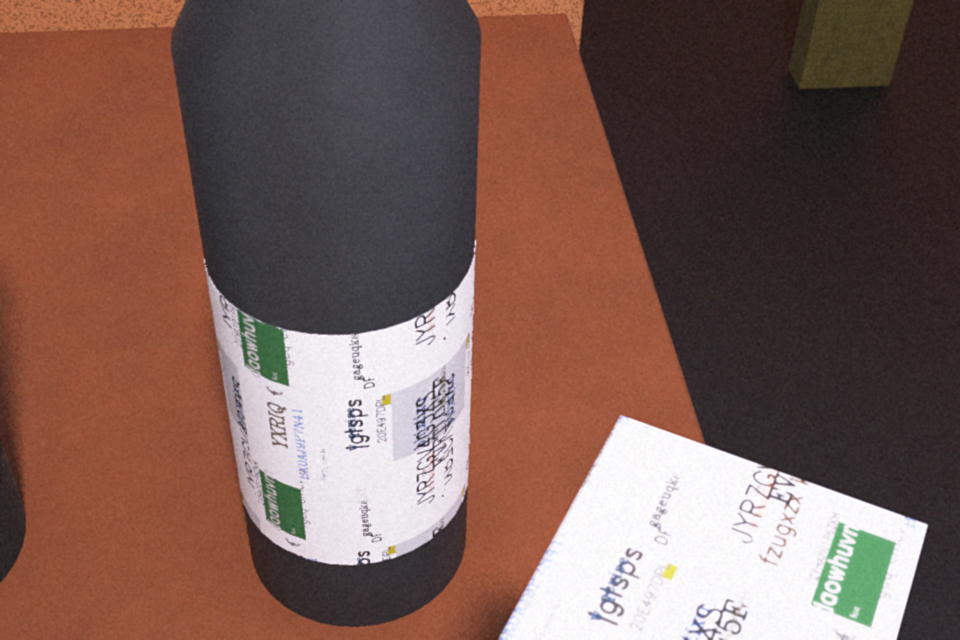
How far back from the lens is pixel (x=463, y=222)? A rough figure will do. Tell me briefly. Answer: 386 mm from the camera.
Depth reading at pixel (x=317, y=511)? A rough figure will do. Answer in a sentence. Answer: Its depth is about 442 mm.
Do you think pixel (x=364, y=386) or pixel (x=43, y=318) is closer to the camera? Answer in a sentence. Answer: That would be pixel (x=364, y=386).
